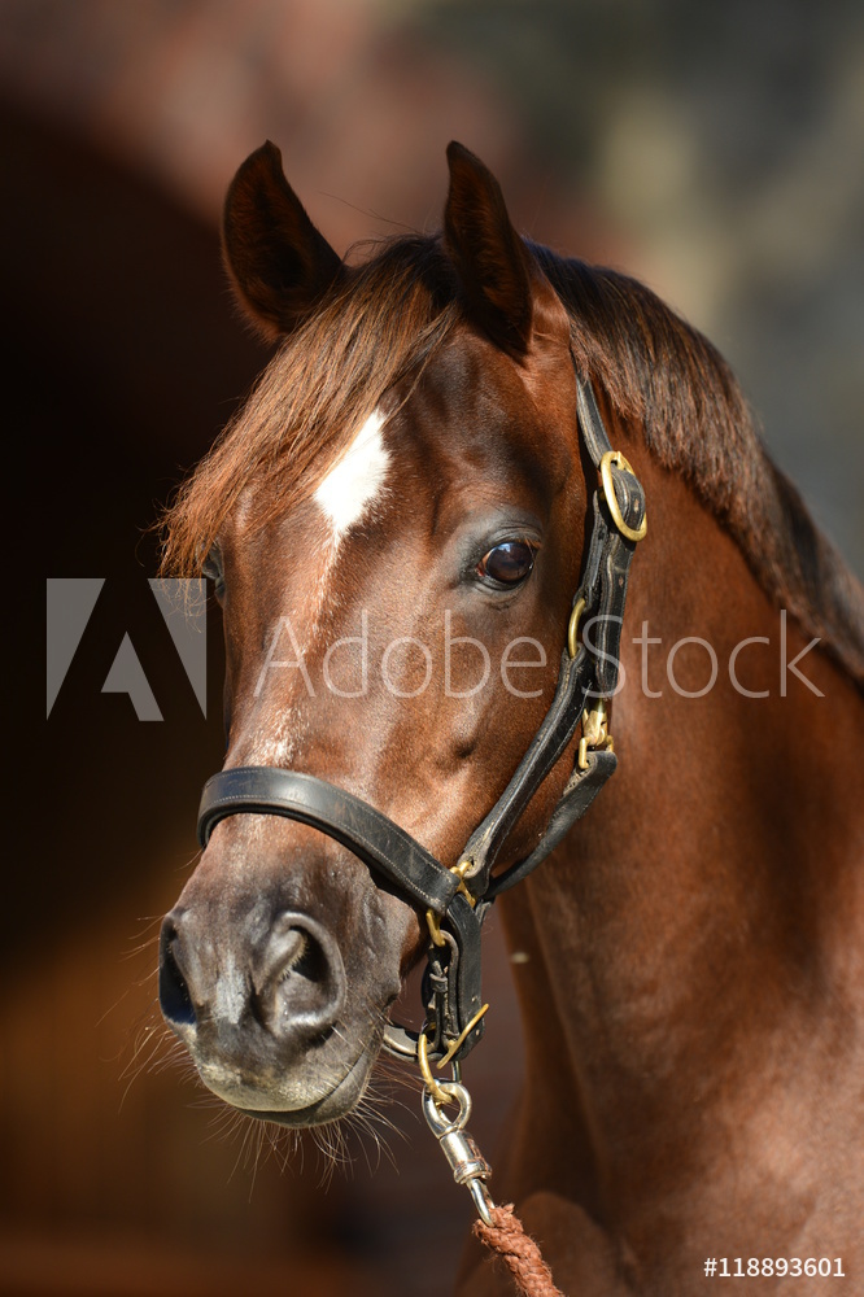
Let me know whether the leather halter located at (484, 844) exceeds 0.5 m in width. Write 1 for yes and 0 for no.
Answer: 0
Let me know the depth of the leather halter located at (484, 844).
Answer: ~957 mm
